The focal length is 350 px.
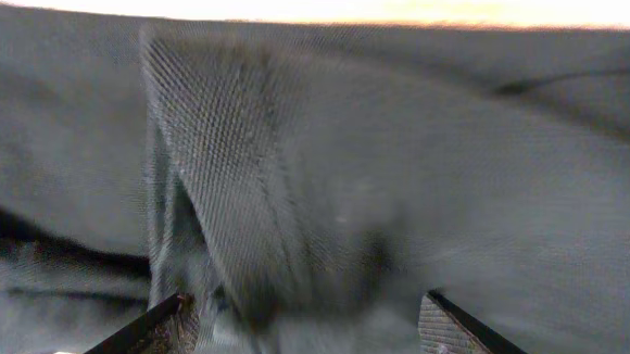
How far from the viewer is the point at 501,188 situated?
0.117 meters

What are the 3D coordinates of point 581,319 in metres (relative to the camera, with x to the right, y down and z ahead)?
(0.093, 0.050, 0.123)

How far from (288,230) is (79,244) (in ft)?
0.281

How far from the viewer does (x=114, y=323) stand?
5.35 inches

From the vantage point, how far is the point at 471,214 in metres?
0.122

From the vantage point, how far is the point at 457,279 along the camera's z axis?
132 mm

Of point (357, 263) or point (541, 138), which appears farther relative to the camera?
point (357, 263)

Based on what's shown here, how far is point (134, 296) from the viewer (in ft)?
0.447

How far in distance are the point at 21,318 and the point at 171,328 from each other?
10.9cm

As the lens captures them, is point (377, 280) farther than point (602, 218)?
Yes

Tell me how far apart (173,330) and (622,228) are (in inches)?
5.28

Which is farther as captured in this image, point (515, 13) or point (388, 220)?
point (388, 220)

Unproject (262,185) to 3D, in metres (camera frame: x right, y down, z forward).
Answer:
(-0.018, 0.003, 0.123)

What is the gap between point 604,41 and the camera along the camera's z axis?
3.83 inches

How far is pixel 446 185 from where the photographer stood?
0.120 meters

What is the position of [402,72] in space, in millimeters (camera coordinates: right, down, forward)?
(27, -32, 109)

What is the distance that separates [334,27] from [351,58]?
0.010 m

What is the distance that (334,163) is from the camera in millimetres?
122

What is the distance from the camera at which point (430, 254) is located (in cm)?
13.0

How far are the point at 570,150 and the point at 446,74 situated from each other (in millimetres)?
45

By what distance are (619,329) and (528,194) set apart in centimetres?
5.7
